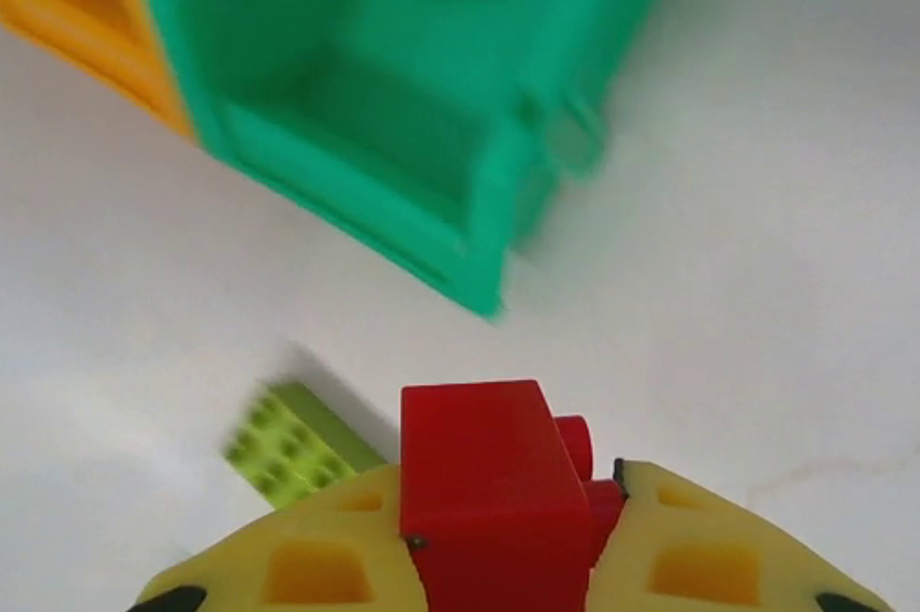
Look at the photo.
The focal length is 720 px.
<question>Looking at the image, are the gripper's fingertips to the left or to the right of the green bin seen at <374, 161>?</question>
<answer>right</answer>
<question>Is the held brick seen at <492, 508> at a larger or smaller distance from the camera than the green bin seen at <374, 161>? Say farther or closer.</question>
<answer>closer</answer>
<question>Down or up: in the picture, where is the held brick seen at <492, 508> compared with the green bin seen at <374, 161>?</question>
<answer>down</answer>
